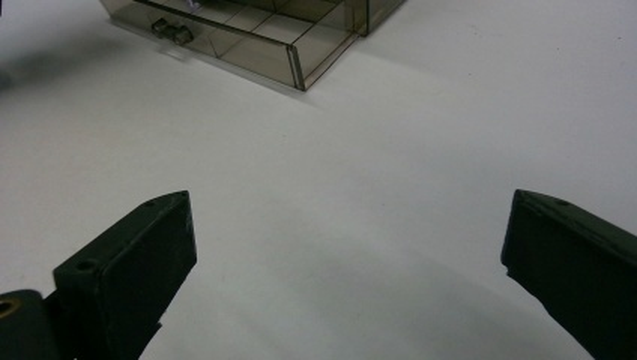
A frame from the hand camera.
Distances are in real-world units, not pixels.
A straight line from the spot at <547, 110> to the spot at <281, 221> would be 147 mm long.
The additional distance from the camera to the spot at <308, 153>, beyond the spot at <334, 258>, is 36 mm.
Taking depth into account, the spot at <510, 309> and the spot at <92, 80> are 284 mm apart.
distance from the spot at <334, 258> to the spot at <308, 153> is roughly 59 mm
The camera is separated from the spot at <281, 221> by 145 mm.
